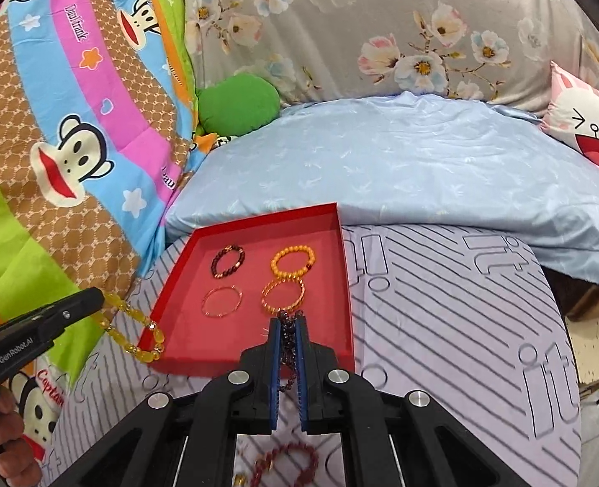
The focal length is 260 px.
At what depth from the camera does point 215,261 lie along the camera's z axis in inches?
15.89

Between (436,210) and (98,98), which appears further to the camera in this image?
(98,98)

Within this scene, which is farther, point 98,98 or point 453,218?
point 98,98

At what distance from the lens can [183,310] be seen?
33.8cm

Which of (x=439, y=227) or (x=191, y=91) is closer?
(x=439, y=227)

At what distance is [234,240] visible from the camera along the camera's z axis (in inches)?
16.71

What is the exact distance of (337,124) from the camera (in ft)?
2.485

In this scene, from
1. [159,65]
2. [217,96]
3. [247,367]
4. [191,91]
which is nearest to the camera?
[247,367]

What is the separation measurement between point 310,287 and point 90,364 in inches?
14.80

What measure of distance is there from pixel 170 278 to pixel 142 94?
0.541 m

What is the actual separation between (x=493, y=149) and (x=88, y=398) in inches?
37.00

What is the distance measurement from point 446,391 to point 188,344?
0.298m

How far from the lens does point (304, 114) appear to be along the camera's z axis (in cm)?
93.5

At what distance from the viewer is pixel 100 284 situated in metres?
0.348

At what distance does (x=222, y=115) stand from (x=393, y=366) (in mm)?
973

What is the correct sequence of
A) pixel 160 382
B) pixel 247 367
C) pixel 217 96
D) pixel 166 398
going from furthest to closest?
pixel 217 96, pixel 160 382, pixel 247 367, pixel 166 398

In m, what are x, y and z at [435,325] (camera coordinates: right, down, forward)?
(0.145, 0.084, 0.239)

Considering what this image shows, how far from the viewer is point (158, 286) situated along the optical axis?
15.62 inches

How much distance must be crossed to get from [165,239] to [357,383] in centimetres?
56.5

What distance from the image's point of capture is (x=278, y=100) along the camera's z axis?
100.3 cm

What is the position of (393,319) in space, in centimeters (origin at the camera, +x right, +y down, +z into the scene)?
(10.3, 8.1, 25.9)

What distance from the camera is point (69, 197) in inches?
13.36

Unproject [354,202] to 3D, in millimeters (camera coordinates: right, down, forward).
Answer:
(86, -65, 396)
